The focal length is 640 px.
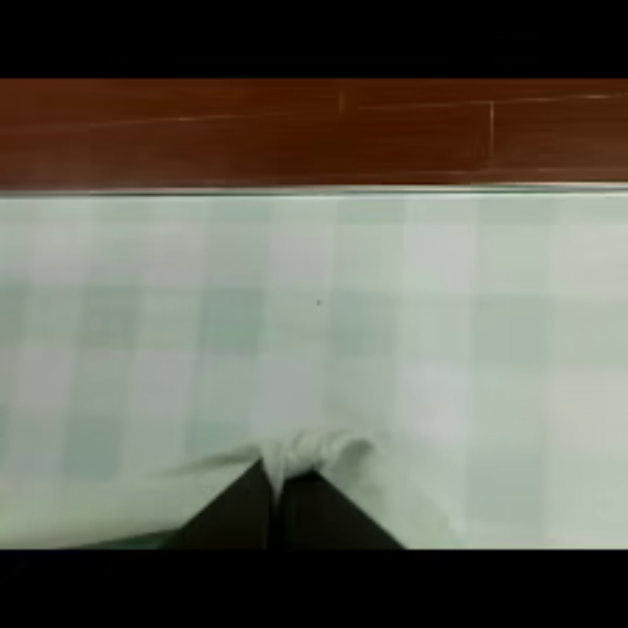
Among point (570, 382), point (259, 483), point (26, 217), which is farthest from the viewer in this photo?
point (26, 217)

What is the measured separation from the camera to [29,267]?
1.392ft

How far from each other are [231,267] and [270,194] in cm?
5.2

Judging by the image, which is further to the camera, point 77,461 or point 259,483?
point 77,461

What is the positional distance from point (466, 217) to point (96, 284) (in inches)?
9.04

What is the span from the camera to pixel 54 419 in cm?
39.7

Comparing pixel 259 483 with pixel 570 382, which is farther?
pixel 570 382

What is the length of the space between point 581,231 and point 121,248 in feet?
0.893

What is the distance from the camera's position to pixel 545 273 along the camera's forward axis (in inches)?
13.72

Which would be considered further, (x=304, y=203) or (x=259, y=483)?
(x=304, y=203)

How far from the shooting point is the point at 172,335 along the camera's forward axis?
391 millimetres

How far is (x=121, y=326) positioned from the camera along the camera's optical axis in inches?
15.74

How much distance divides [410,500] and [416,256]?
136 mm

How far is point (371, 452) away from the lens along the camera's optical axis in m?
0.350

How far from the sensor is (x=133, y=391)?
389mm

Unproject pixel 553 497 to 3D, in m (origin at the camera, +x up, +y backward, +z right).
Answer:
(-0.074, -0.322, 0.141)

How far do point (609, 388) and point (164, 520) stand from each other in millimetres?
248

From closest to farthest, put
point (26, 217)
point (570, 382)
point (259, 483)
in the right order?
point (259, 483) < point (570, 382) < point (26, 217)

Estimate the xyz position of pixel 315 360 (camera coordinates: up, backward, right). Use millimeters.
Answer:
(-6, -366, 25)

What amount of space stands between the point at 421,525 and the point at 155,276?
0.707 feet

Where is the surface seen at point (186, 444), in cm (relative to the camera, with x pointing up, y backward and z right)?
(-5.5, -37.3, -5.0)

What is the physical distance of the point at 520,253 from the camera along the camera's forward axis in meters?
0.352

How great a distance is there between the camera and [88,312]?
0.408 m
